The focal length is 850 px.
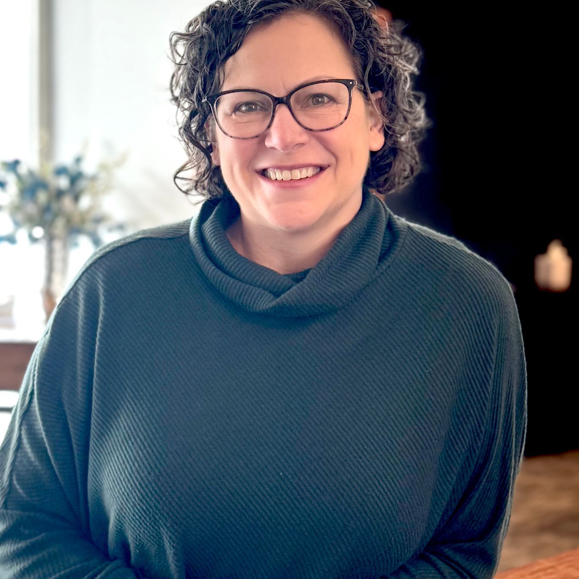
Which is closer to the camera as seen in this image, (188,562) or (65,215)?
(188,562)

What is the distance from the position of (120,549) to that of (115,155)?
2.55 meters

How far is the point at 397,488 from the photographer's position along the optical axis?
1.05 meters

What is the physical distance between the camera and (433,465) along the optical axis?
1.07 metres

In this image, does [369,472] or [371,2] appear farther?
[371,2]

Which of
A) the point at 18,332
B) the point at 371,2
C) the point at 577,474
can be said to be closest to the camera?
the point at 371,2

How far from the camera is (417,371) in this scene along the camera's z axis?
3.51 ft

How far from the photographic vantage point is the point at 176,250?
1.18 m

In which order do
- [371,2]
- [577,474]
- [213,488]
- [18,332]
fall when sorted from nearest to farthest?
1. [213,488]
2. [371,2]
3. [18,332]
4. [577,474]

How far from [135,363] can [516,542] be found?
2865 millimetres

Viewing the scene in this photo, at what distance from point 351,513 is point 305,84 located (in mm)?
532

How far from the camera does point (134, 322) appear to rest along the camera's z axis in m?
1.11

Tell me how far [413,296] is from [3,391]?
2.39 m

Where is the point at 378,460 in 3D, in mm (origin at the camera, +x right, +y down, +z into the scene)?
(108, 208, 1045)

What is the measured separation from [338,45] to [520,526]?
3097 mm

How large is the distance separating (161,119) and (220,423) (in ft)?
7.98

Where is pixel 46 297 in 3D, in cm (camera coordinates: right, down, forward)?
(-91, 3, 318)

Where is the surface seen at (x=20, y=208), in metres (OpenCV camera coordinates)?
(-1.02, -0.31, 3.21)

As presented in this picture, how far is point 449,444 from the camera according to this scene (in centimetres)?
109

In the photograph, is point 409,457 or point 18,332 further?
point 18,332

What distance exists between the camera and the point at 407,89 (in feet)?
4.29

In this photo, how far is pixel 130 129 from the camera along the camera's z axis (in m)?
3.39

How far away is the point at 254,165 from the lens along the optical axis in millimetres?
1114
